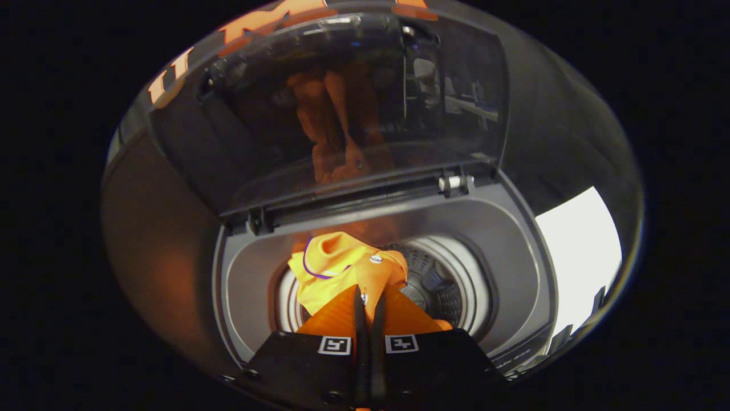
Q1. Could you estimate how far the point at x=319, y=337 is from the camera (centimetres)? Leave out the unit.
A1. 6.6

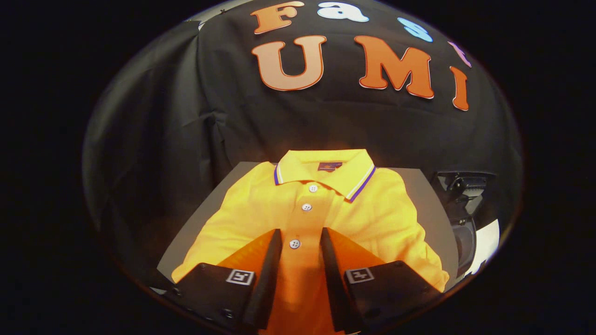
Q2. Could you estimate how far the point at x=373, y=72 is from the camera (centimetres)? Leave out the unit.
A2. 41.9

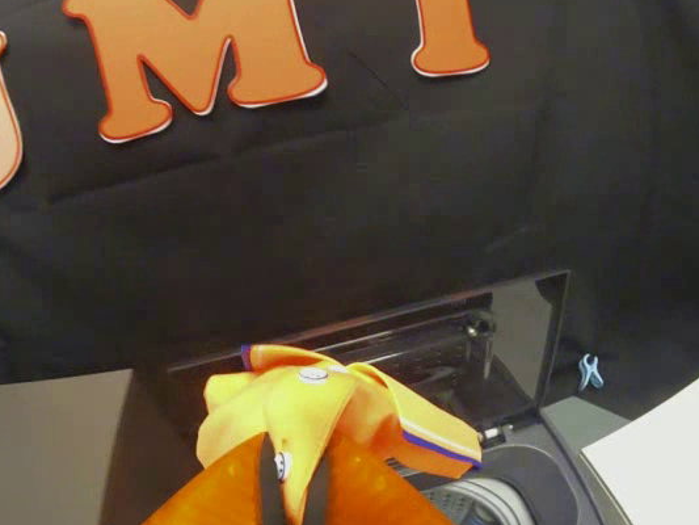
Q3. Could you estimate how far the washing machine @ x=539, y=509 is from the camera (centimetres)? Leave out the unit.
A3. 40.2

